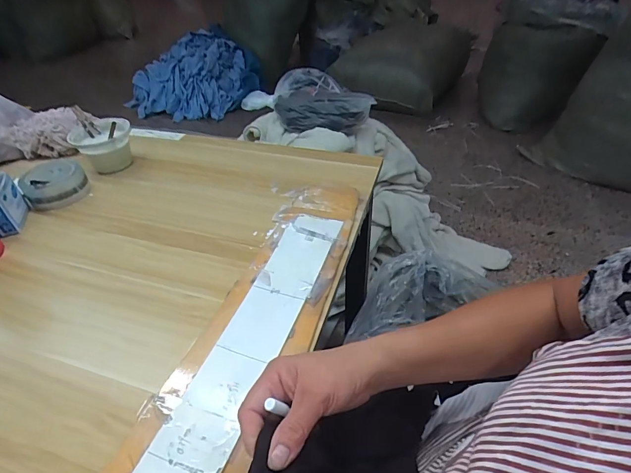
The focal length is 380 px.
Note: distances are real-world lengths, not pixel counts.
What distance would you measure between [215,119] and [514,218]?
1.80m

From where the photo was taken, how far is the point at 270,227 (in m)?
0.61

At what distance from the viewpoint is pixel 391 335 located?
1.171 feet

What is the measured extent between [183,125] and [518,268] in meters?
2.03

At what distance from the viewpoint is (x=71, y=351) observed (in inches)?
17.98

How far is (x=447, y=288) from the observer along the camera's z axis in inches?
39.93

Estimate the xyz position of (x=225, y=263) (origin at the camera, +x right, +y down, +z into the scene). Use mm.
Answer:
(-130, 40, 553)

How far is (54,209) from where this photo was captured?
66.3 centimetres

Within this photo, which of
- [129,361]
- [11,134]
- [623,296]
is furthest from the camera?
[11,134]

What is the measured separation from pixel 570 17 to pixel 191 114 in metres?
2.11

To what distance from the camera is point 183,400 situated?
396 mm

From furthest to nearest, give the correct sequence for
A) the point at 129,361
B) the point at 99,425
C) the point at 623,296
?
the point at 129,361 → the point at 99,425 → the point at 623,296

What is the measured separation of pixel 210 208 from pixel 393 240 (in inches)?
29.64

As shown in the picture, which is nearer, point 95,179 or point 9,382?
point 9,382

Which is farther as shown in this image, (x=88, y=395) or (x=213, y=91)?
(x=213, y=91)

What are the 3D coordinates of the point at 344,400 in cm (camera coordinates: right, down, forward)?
(2.3, 13.2, 30.8)

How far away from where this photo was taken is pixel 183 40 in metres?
2.27

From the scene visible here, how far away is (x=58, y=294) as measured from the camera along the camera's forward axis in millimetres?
523

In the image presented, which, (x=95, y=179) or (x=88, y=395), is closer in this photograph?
(x=88, y=395)

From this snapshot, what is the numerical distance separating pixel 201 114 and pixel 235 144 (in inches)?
69.33

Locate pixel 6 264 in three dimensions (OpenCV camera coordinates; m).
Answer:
(-0.461, 0.042, 0.572)

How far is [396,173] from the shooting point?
126.2 cm
